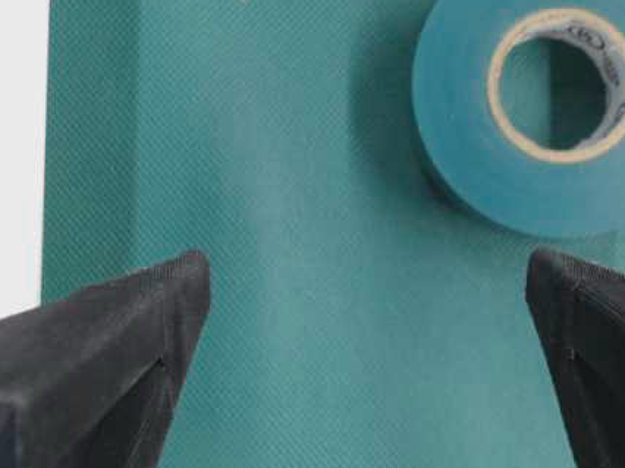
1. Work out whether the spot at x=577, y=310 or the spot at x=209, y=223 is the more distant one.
the spot at x=209, y=223
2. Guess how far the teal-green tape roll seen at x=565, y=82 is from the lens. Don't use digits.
twenty-three centimetres
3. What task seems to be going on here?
The gripper seems to be positioned to pick up a roll of tape.
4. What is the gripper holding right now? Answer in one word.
Nothing
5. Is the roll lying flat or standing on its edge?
The roll is lying flat on its side.
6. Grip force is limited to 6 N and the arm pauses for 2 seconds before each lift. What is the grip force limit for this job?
6 N
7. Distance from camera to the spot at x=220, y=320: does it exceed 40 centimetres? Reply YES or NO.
NO
